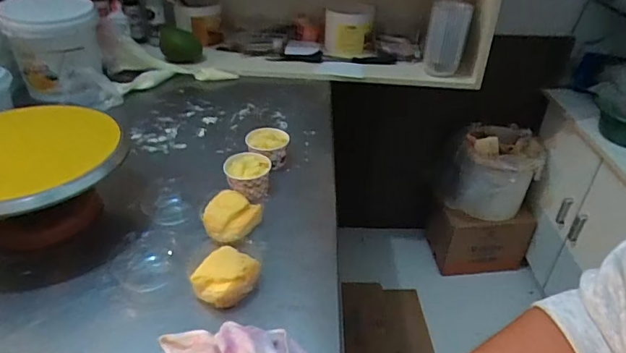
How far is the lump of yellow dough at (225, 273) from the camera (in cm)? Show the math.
Opposite edges: (246, 253), (204, 302)
Actual size ≈ 8.9 cm
Size in pixels = √((246 - 204)² + (302 - 253)²) = 65 px
Focal length ≈ 470 px
Depth = focal length · actual size / size in pixels = 470 · 8.9 / 65 = 64.4 cm
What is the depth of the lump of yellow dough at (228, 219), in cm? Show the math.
Opposite edges: (201, 216), (262, 216)
Actual size ≈ 9.6 cm
Size in pixels = 262 - 201 = 61 px
Depth = focal length · actual size / size in pixels = 470 · 9.6 / 61 = 74.0 cm
